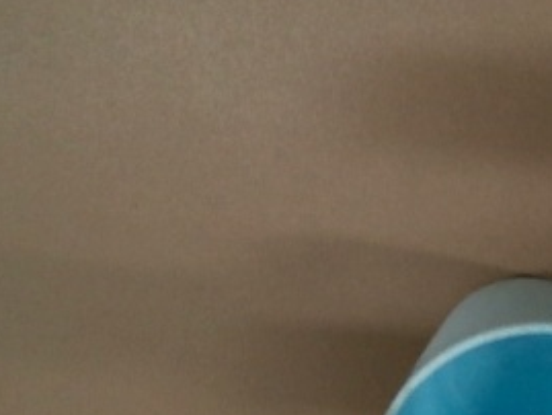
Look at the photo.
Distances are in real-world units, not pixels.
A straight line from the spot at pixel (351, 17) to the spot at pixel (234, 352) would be 11.4 centimeters long.
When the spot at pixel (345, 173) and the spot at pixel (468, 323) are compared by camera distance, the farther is the spot at pixel (345, 173).
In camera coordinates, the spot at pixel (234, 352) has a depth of 26.7 centimeters.
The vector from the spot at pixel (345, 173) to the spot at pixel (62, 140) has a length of 9.2 centimeters.
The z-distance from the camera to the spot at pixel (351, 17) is 24.1 centimeters.
